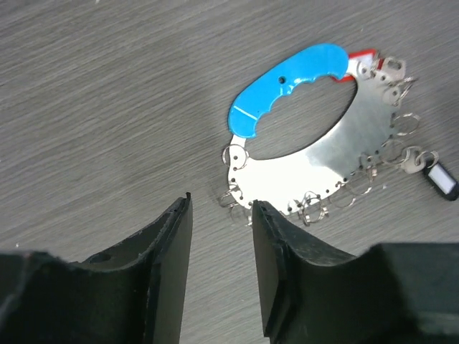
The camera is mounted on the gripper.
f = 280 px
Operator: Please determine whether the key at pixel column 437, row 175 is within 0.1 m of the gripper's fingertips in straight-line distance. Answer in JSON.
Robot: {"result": false}
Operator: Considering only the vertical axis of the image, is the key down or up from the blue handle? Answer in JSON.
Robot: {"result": "down"}
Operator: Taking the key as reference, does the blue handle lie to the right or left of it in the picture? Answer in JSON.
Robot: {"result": "left"}
